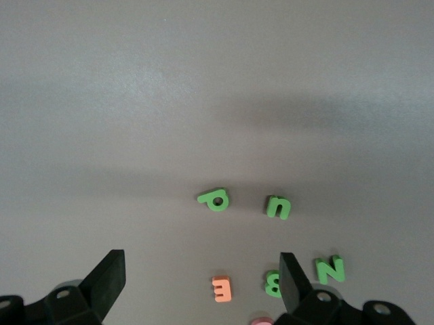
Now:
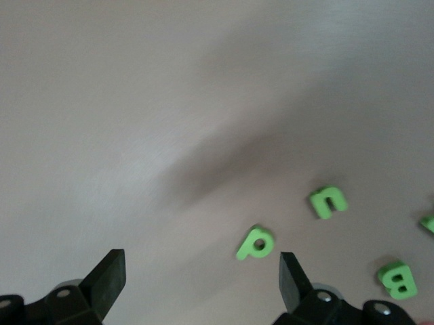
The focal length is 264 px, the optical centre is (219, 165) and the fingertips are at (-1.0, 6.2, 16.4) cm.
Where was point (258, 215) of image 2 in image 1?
[230, 183]
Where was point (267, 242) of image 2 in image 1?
[223, 204]
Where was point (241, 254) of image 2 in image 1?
[201, 199]
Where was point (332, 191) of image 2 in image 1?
[286, 203]
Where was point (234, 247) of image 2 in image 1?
[199, 192]
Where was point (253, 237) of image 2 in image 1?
[217, 194]
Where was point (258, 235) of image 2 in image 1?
[221, 195]
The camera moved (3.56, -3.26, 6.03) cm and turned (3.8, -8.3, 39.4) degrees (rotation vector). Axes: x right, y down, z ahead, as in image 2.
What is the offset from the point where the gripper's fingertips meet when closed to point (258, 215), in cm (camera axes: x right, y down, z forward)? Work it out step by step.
In image 1: (230, 183)
Lens distortion: small
With the camera's turn undone = (230, 183) rotated by (-3.8, 8.3, -39.4) degrees = (281, 176)
Disparity in y = 176 - 215 = -39 px
Pixels from centre = 176 - 165 = 11 px
Depth = (focal length * move down - pixels from centre * move ahead) / disparity = (264 * (-3.26) - 11 * 6.03) / (-39) = (-860.64 - 66.33) / (-39) = -926.97 / (-39) = 23.8 cm
Right of the camera = (x - centre x) * depth / focal length = (258 - 219) * 23.8 / 264 = 3.5 cm
Down from the camera = (y - centre y) * depth / focal length = (215 - 165) * 23.8 / 264 = 4.5 cm
From the fingertips = (right, down, depth) - fingertips = (3.5, 4.5, 23.8) - (-1.0, 6.2, 16.4) = (4.5, -1.7, 7.4) cm
If I closed now, would that point be between the fingertips? no
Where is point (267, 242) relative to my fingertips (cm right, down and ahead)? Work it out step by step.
In image 1: (223, 204)
Lens distortion: small
With the camera's turn undone = (223, 204) rotated by (-3.8, 8.3, -39.4) degrees = (290, 197)
Disparity in y = 197 - 242 = -45 px
Pixels from centre = 197 - 165 = 32 px
Depth = (focal length * move down - pixels from centre * move ahead) / disparity = (264 * (-3.26) - 32 * 6.03) / (-45) = (-860.64 - 192.96) / (-45) = -1053.6 / (-45) = 23.4 cm
Right of the camera = (x - centre x) * depth / focal length = (267 - 219) * 23.4 / 264 = 4.3 cm
Down from the camera = (y - centre y) * depth / focal length = (242 - 165) * 23.4 / 264 = 6.8 cm
From the fingertips = (right, down, depth) - fingertips = (4.3, 6.8, 23.4) - (-1.0, 6.2, 16.4) = (5.3, 0.6, 7.0) cm
If I closed now, would that point be between the fingertips? no
